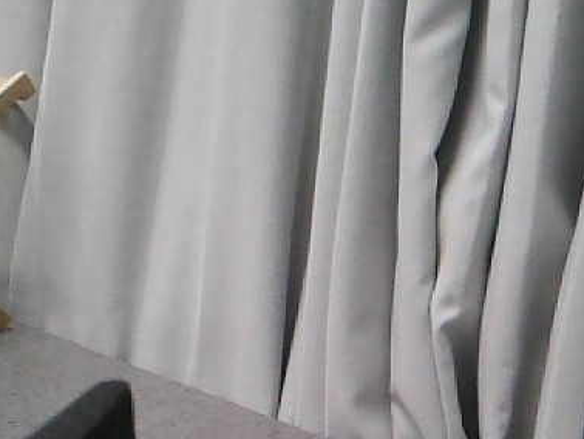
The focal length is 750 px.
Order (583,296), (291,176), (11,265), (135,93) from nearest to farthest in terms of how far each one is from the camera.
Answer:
(583,296) → (291,176) → (135,93) → (11,265)

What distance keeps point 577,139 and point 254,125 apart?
0.282 metres

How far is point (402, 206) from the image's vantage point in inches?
22.59

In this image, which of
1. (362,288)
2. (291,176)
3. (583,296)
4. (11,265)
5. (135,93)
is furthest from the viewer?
(11,265)

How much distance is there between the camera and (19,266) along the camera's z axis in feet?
2.848

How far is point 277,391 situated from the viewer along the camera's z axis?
69.0 centimetres

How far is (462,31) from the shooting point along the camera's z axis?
0.556 metres

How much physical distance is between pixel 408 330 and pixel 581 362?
13.3 cm

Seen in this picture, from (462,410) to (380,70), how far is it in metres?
0.269

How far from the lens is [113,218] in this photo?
2.611 feet

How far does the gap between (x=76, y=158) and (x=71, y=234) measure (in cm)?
8.0

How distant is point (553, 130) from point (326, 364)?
269mm

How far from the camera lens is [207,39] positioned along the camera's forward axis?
0.737m

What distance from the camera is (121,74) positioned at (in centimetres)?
77.4

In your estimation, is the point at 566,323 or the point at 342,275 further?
the point at 342,275

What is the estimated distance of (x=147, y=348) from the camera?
0.785 metres

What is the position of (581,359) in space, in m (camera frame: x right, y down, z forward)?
(0.200, 0.097, 0.506)

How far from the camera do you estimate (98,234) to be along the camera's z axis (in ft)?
2.636

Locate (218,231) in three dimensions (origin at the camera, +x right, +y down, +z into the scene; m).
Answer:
(-0.067, 0.011, 0.704)

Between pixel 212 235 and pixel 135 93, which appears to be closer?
pixel 212 235

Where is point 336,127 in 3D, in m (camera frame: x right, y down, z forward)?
(0.036, -0.074, 0.612)

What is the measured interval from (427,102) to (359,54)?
0.071 meters

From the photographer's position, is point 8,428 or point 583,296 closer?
point 583,296
